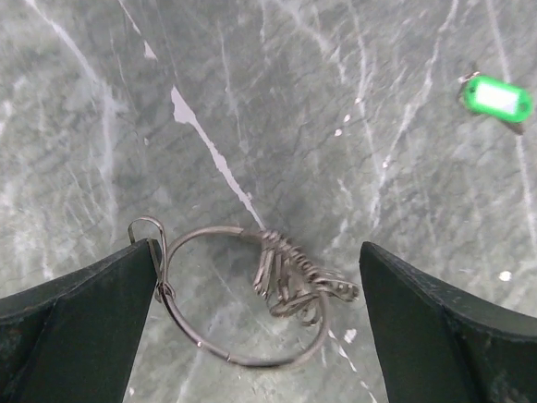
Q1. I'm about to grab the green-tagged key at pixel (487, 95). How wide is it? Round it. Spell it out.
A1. two centimetres

